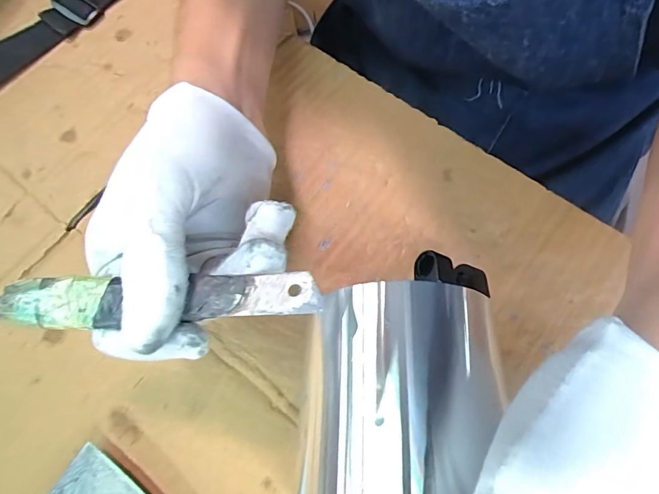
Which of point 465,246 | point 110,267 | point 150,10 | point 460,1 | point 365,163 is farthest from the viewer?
point 150,10

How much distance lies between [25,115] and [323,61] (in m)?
0.21

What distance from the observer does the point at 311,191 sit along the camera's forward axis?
0.27 metres

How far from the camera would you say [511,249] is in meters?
0.25

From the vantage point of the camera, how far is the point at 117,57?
1.063 feet

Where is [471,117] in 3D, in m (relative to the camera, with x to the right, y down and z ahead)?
(0.113, -0.104, 0.322)

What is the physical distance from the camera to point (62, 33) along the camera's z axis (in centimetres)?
33.3

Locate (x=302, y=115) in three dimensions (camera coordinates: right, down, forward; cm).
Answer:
(-1.8, -9.2, 29.3)

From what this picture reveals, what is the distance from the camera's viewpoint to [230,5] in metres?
0.26

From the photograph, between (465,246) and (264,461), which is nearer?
(264,461)

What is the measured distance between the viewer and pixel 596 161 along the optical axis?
0.34 m

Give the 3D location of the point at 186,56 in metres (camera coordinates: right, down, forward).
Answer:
(-0.077, -0.104, 0.234)

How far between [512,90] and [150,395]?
0.31 m

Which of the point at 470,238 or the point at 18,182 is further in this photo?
the point at 18,182

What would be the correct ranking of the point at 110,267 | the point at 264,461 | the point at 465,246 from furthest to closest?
the point at 465,246
the point at 264,461
the point at 110,267

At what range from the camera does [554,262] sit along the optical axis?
0.24 meters

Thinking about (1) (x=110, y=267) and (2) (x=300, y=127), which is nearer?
(1) (x=110, y=267)

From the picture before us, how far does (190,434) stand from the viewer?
236 millimetres

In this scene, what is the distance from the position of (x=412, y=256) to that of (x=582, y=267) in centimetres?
10.2

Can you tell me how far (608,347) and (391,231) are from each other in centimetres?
14.9

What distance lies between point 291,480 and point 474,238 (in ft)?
0.56

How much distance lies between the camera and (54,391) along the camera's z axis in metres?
0.25

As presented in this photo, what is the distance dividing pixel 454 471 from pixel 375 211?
0.523 feet
